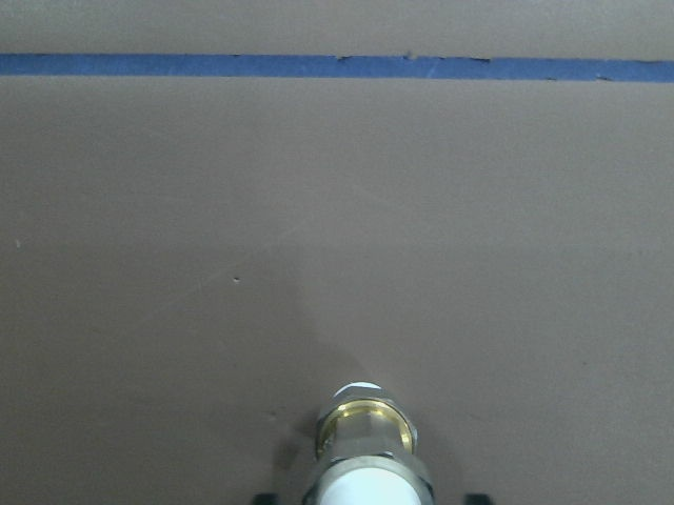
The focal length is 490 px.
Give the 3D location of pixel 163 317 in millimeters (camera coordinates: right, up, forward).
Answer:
(-80, -28, 225)

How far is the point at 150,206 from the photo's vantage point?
22.3 centimetres

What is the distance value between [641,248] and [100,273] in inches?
9.75

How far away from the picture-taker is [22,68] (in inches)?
8.71

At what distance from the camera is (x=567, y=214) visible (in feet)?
0.73

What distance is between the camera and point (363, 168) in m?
0.22

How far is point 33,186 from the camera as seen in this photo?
0.731ft

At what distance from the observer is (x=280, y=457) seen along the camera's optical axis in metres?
0.23

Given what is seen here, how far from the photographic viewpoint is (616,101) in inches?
8.70

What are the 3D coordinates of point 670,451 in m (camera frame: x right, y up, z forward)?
(0.155, -0.092, 0.227)

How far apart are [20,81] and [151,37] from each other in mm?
63

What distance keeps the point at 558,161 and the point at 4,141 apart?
252 mm

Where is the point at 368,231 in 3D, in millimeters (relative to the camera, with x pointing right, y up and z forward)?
(14, 11, 224)

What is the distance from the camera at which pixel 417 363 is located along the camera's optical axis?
22.5 cm

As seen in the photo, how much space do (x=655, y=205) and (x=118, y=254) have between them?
0.807 feet

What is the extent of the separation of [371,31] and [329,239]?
0.314 ft

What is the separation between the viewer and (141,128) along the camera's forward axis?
0.22 meters

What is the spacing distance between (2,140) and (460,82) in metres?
0.21
